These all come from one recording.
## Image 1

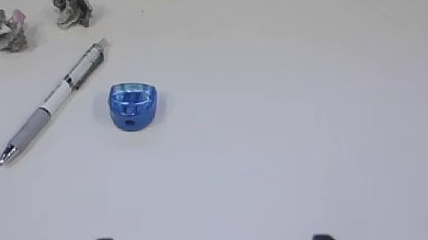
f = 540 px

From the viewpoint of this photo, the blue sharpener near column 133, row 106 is 416 mm away.
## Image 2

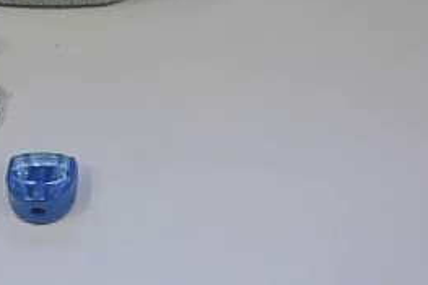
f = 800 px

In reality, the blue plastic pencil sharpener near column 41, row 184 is 36 mm wide.
